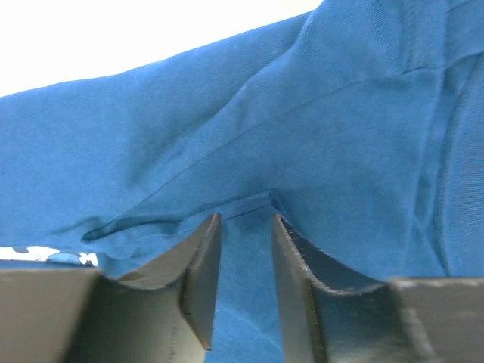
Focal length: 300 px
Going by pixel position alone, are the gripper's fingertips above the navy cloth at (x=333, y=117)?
No.
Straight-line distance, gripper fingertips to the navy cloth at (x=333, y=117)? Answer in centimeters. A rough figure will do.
Approximately 7 centimetres.
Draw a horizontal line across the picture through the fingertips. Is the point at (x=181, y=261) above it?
No.
